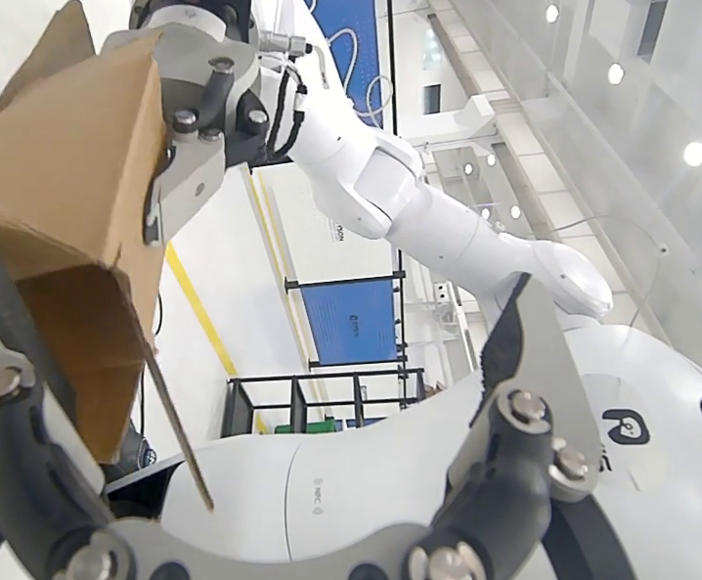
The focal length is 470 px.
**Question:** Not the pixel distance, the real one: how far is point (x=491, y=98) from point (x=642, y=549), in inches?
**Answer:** About 249.7 inches, straight-line.

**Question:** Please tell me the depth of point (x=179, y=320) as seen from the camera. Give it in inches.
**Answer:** That's 81.5 inches.

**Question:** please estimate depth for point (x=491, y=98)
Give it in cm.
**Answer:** That's 596.5 centimetres.

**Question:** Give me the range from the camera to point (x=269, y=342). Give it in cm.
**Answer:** Looks like 366.0 centimetres.

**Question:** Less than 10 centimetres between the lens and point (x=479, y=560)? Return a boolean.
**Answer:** true

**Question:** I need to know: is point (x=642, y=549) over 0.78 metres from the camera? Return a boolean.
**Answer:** false

